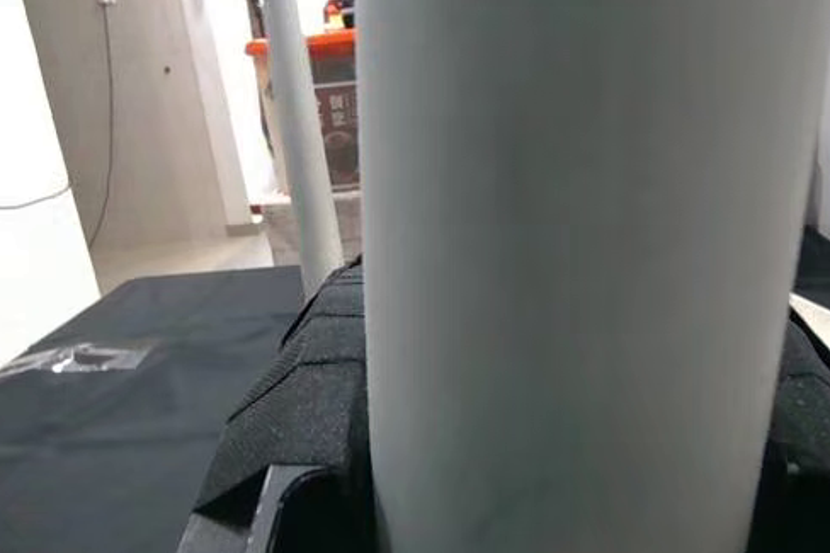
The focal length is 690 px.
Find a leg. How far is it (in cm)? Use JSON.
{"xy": [597, 198], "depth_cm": 5.4}
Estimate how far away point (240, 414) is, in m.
0.065
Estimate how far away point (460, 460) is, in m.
0.056
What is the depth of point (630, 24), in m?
0.050
